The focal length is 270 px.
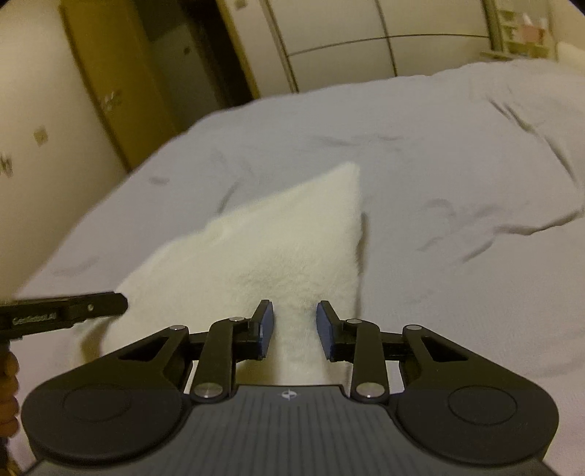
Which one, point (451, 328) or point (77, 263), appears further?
point (77, 263)

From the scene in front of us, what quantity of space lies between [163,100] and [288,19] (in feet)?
4.11

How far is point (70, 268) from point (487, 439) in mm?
692

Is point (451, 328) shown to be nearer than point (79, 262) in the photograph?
Yes

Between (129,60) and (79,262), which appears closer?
(79,262)

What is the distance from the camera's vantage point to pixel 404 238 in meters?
0.29

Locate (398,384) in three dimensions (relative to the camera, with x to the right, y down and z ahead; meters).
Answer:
(0.068, 0.089, 0.156)

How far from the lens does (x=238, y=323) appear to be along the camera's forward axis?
0.330 ft

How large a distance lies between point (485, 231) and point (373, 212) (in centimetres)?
14.9

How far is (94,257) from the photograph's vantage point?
1.535ft

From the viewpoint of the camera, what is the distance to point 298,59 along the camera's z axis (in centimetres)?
174.9

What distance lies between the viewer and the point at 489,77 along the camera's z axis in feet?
1.97

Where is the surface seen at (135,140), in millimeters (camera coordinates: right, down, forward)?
(-1213, -831, 1689)

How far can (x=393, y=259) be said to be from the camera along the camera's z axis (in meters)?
0.28

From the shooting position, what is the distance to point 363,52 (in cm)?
160.9

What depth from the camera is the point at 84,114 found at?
129.1 cm

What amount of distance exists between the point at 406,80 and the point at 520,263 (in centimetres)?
100.1
